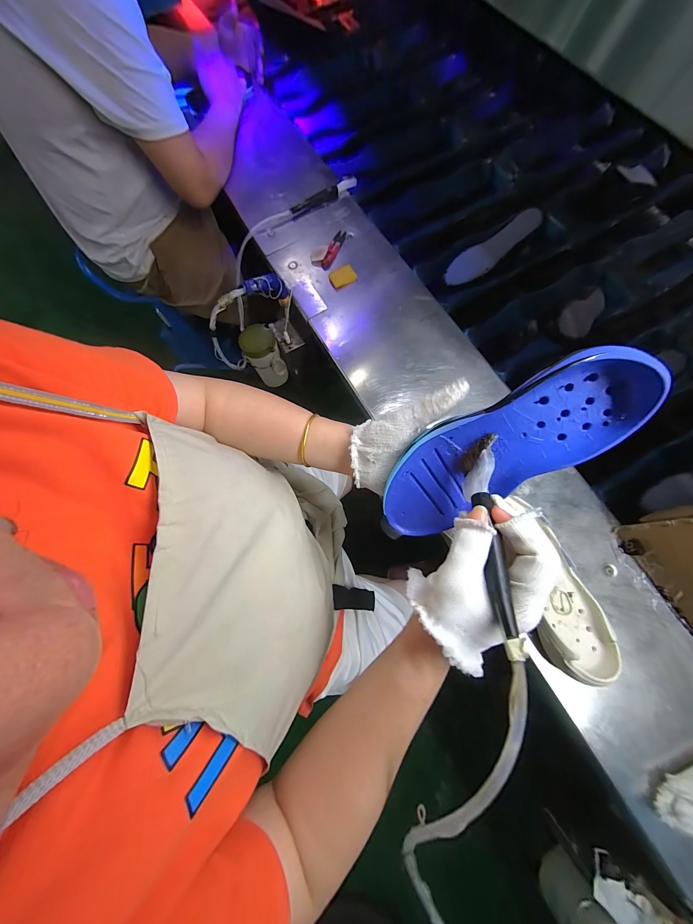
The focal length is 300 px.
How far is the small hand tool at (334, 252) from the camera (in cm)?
64.1
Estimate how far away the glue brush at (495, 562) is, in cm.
22.7
